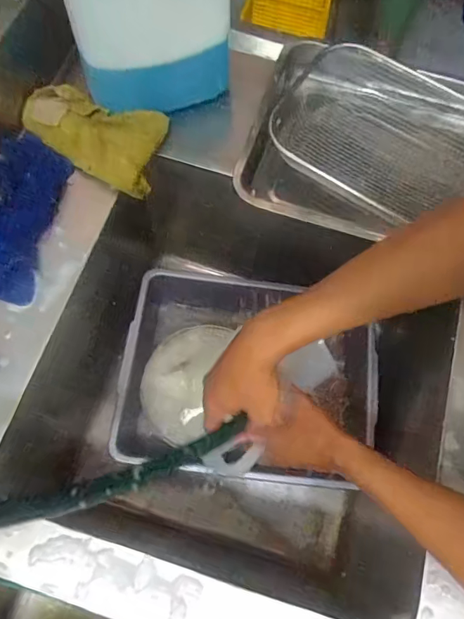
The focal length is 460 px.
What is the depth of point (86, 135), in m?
0.57
